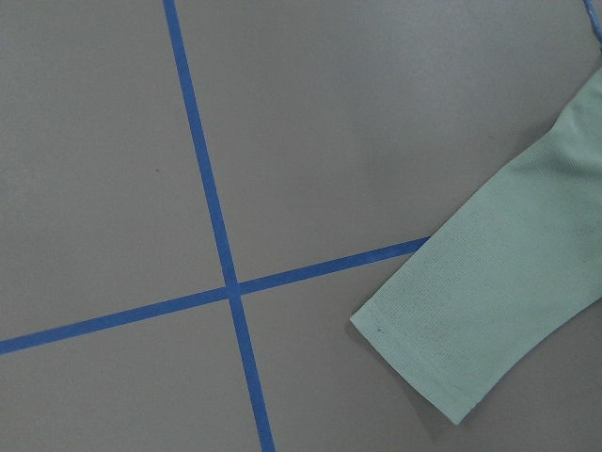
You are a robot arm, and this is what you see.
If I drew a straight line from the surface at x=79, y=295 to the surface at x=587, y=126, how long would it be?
47.3 centimetres
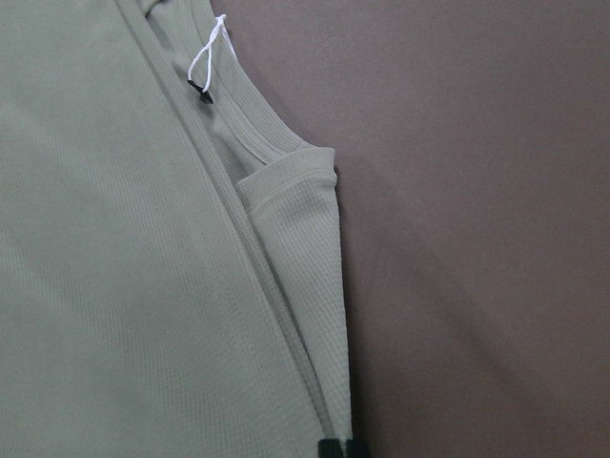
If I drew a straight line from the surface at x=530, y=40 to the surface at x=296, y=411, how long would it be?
22.7 centimetres
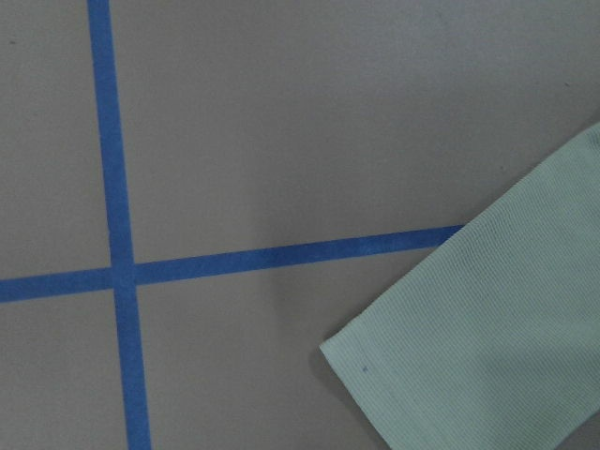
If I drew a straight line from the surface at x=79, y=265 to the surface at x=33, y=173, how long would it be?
4.7 centimetres
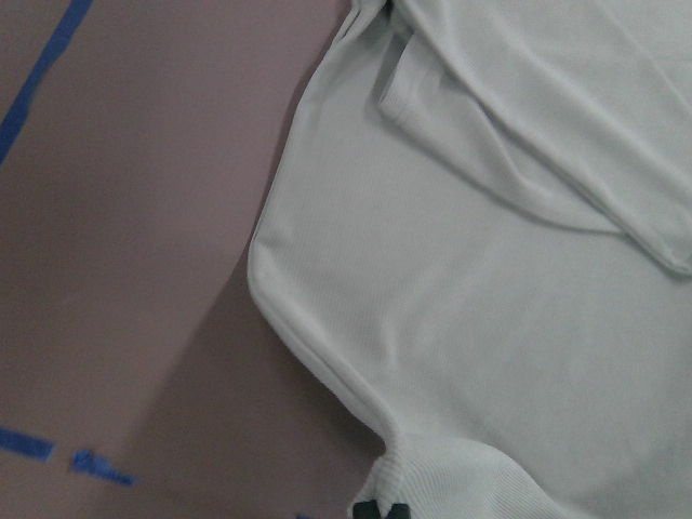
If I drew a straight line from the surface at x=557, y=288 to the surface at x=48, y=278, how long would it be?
34.1 centimetres
